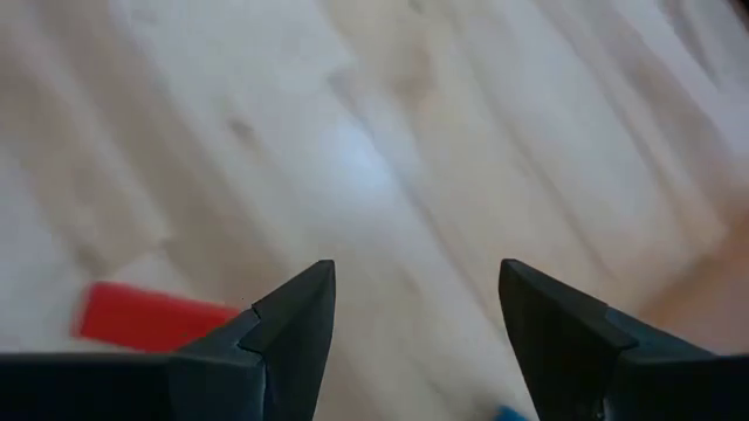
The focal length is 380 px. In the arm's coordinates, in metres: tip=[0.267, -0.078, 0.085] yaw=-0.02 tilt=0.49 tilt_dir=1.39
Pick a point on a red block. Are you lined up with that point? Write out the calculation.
Red block: at (142, 319)
Going straight down, the gripper lands at: (383, 268)
Offset right in the picture ≈ -0.118 m
Offset up in the picture ≈ -0.025 m
Picture right, in the arm's axes = (cos(yaw), sin(yaw)) = (cos(-0.02), sin(-0.02)) = (1.000, -0.020)
Picture up, in the arm's axes = (-sin(yaw), cos(yaw)) = (0.020, 1.000)
Move = offset right × picture right + offset up × picture up = -0.118 × (1.000, -0.020) + (-0.025) × (0.020, 1.000) = (-0.118, -0.023) m
Goal = tip + move = (0.267, -0.078) + (-0.118, -0.023) = (0.149, -0.101) m
Length of the move = √((-0.118)² + (-0.023)²) = 0.120 m
Lined up (within 0.02 m)? 0.120 ≥ 0.02, so no
